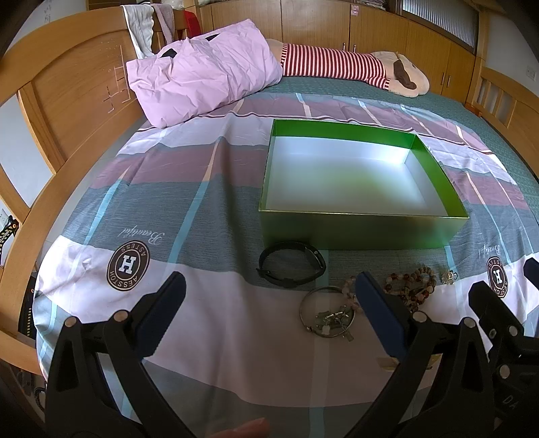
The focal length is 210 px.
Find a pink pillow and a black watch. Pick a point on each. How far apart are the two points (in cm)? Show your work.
Pink pillow: at (206, 75), depth ≈ 48.3 cm
Black watch: at (313, 254), depth ≈ 23.7 cm
Difference across the image ≈ 50.8 cm
Depth difference = 48.3 − 23.7 = 24.6 cm
Straight-line distance = √(difference across the image² + depth difference²) = √(50.8² + 24.6²) = 56.4 cm
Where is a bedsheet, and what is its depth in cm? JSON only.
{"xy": [236, 356], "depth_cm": 17.1}
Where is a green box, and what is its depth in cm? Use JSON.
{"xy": [341, 186], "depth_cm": 31.7}
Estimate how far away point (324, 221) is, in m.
0.216
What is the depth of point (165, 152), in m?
0.413
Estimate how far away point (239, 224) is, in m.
0.279
